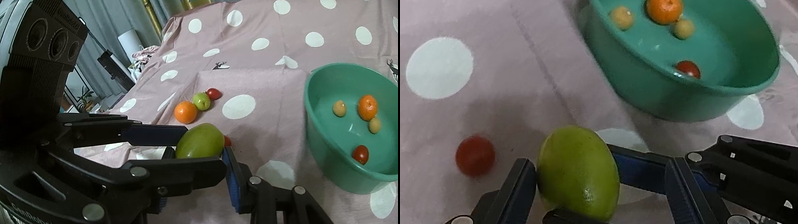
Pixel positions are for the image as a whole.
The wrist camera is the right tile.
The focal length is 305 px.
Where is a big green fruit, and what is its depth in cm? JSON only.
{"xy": [578, 173], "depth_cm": 11.2}
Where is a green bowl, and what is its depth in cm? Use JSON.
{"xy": [684, 107], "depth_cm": 24.3}
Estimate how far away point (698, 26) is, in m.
0.38
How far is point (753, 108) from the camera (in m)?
0.33
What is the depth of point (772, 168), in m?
0.13
